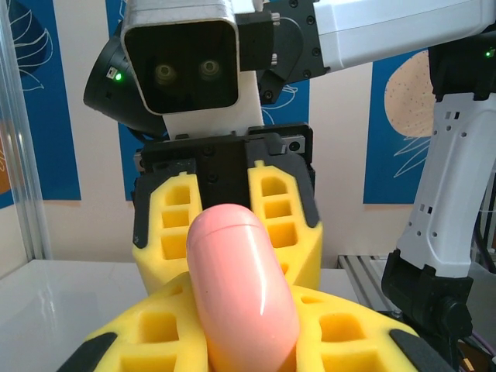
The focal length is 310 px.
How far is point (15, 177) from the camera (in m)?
0.687
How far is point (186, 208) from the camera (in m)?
0.124
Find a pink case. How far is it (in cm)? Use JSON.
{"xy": [245, 305], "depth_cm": 5.9}
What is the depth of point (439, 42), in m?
0.266
